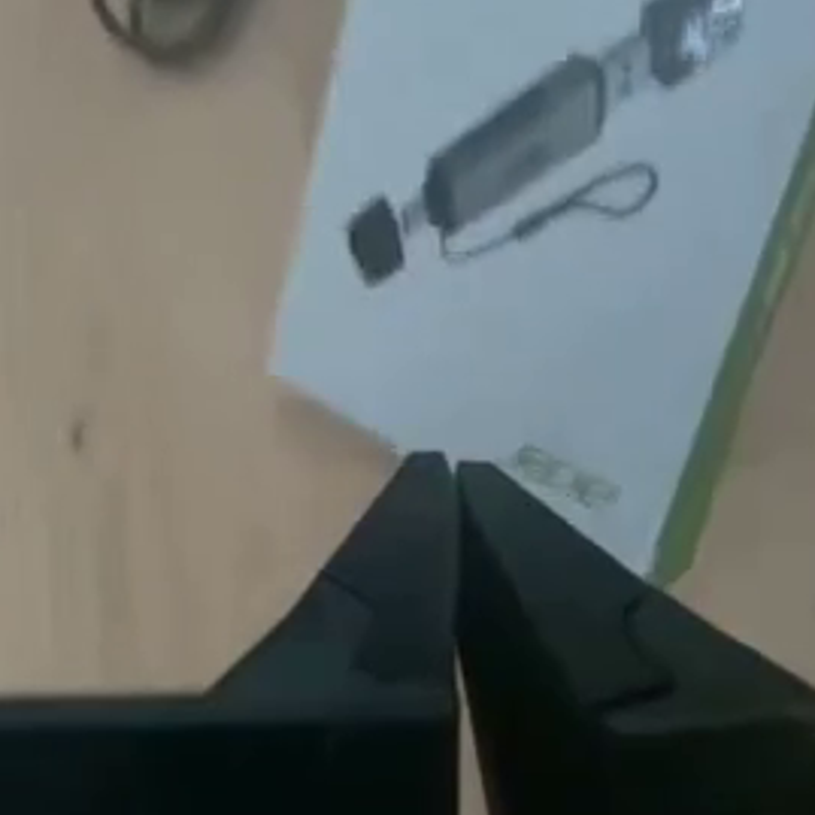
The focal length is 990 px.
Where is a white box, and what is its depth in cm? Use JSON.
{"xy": [604, 34], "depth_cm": 14.4}
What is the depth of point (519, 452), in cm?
15.8
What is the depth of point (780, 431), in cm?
18.1
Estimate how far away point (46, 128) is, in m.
0.241
